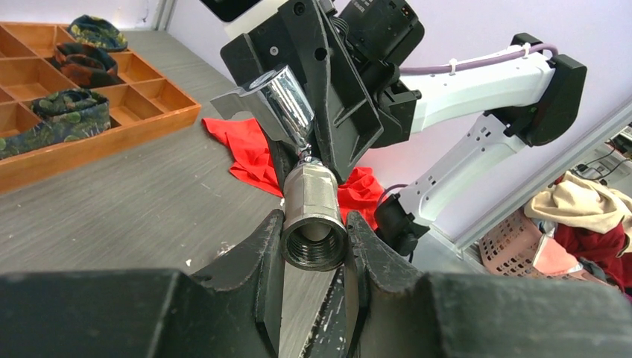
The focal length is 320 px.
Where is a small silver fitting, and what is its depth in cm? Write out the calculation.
Location: (314, 233)
Endpoints: (285, 214), (340, 214)
Size in the image = 340 - 285 = 55 px
True size: about 2.2 cm
Depth = focal length * true size / size in the image = 320 * 2.2 / 55 = 12.8 cm
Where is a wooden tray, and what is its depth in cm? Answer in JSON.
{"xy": [154, 110], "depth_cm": 54.8}
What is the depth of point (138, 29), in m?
0.807
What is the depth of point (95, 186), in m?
0.429
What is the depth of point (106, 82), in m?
0.511
